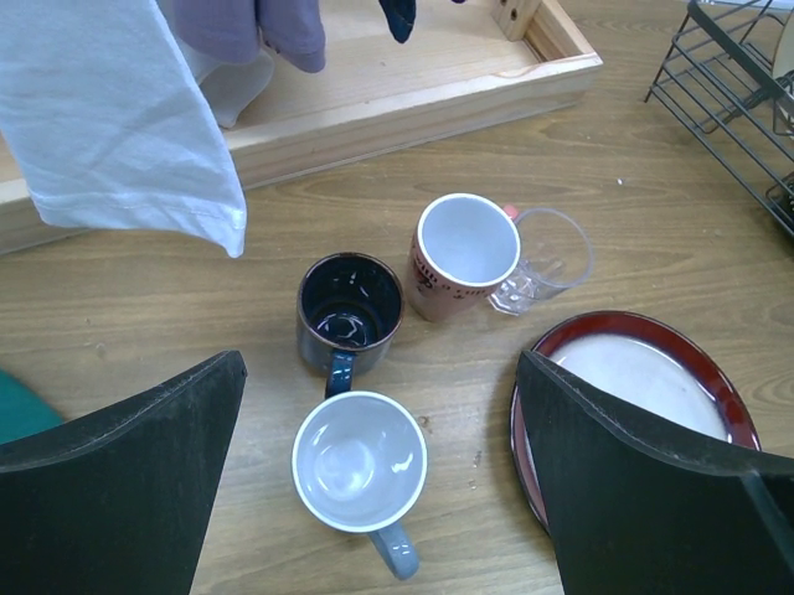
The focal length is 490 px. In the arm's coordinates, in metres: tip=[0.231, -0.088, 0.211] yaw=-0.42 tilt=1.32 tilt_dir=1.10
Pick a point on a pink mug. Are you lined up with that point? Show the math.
Pink mug: at (464, 253)
Going straight down, the gripper lands at: (336, 453)
Offset right in the image ≈ 0.086 m
Offset up in the image ≈ 0.141 m
Image right, in the arm's axes = (cos(yaw), sin(yaw)) = (cos(-0.42), sin(-0.42)) = (0.913, -0.408)
Image up, in the arm's axes = (-sin(yaw), cos(yaw)) = (0.408, 0.913)
Move = offset right · image right + offset up · image up = 0.086 · (0.913, -0.408) + 0.141 · (0.408, 0.913) = (0.136, 0.094) m
New position = tip + move = (0.231, -0.088) + (0.136, 0.094) = (0.367, 0.006) m
Distance to move = √(0.136² + 0.094²) = 0.165 m
Lined up (within 0.02 m)? 0.165 ≥ 0.02, so no
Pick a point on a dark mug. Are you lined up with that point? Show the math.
Dark mug: at (349, 294)
Going straight down, the gripper lands at: (336, 453)
Offset right in the image ≈ 0.001 m
Offset up in the image ≈ 0.102 m
Image right, in the arm's axes = (cos(yaw), sin(yaw)) = (cos(-0.42), sin(-0.42)) = (0.913, -0.408)
Image up, in the arm's axes = (-sin(yaw), cos(yaw)) = (0.408, 0.913)
Move = offset right · image right + offset up · image up = 0.001 · (0.913, -0.408) + 0.102 · (0.408, 0.913) = (0.043, 0.093) m
New position = tip + move = (0.231, -0.088) + (0.043, 0.093) = (0.274, 0.005) m
Distance to move = √(0.043² + 0.093²) = 0.102 m
Lined up (within 0.02 m)? 0.102 ≥ 0.02, so no
